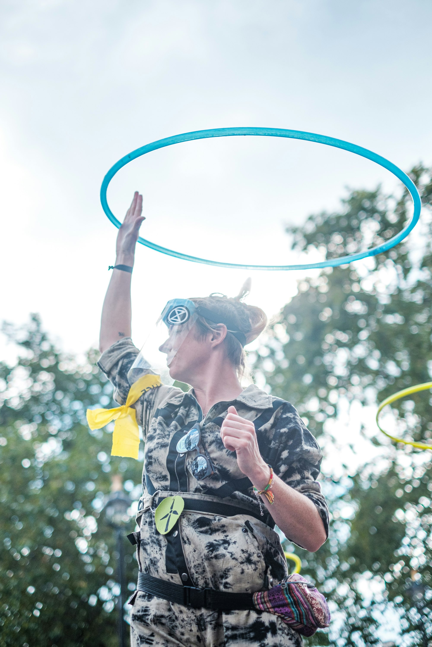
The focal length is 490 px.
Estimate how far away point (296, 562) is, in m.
3.586
